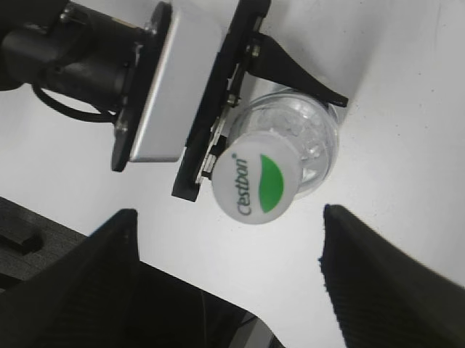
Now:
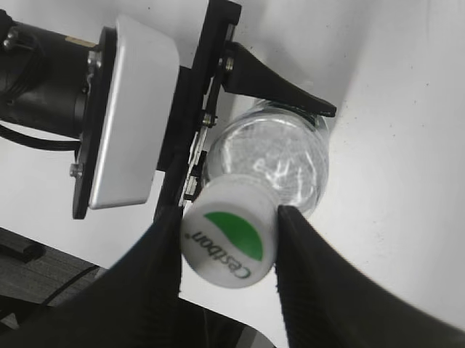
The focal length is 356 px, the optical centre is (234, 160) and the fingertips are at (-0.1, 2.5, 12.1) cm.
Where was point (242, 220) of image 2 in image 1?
[271, 162]
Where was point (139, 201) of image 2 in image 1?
[171, 159]
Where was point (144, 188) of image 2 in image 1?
[178, 147]
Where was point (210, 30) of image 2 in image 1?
[240, 21]
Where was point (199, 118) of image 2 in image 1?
[224, 98]
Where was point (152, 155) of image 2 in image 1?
[190, 116]
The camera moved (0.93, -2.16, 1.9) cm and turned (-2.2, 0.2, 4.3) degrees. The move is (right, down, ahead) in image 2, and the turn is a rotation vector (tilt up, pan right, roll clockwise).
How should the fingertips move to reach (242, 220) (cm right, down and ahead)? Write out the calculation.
Match in image 1: (271, 162)
Lens distortion: small
With the camera's turn undone = (271, 162) rotated by (2.2, -0.2, -4.3) degrees = (269, 146)
Shift in y = 146 - 220 = -74 px
Pixels from centre = 146 - 160 = -14 px
Depth = (focal length × move down - pixels from centre × move ahead) / shift = (356 × (-2.16) - (-14) × 1.9) / (-74) = (-768.96 - (-26.6)) / (-74) = -742.36 / (-74) = 10.0 cm
Right of the camera = (x - centre x) × depth / focal length = (242 - 234) × 10.0 / 356 = 0.2 cm
Down from the camera = (y - centre y) × depth / focal length = (220 - 160) × 10.0 / 356 = 1.7 cm
From the fingertips = (right, down, depth) - fingertips = (0.2, 1.7, 10.0) - (-0.1, 2.5, 12.1) = (0.3, -0.8, -2.1) cm
If I closed now, would that point be between the fingertips? maybe
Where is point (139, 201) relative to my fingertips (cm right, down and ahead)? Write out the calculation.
Match in image 1: (171, 159)
Lens distortion: small
With the camera's turn undone = (171, 159) rotated by (2.2, -0.2, -4.3) degrees = (169, 150)
Shift in y = 150 - 201 = -51 px
Pixels from centre = 150 - 160 = -10 px
Depth = (focal length × move down - pixels from centre × move ahead) / shift = (356 × (-2.16) - (-10) × 1.9) / (-51) = (-768.96 - (-19)) / (-51) = -749.96 / (-51) = 14.7 cm
Right of the camera = (x - centre x) × depth / focal length = (139 - 234) × 14.7 / 356 = -3.9 cm
Down from the camera = (y - centre y) × depth / focal length = (201 - 160) × 14.7 / 356 = 1.7 cm
From the fingertips = (right, down, depth) - fingertips = (-3.9, 1.7, 14.7) - (-0.1, 2.5, 12.1) = (-3.8, -0.8, 2.6) cm
If I closed now, would that point be between the fingertips? no
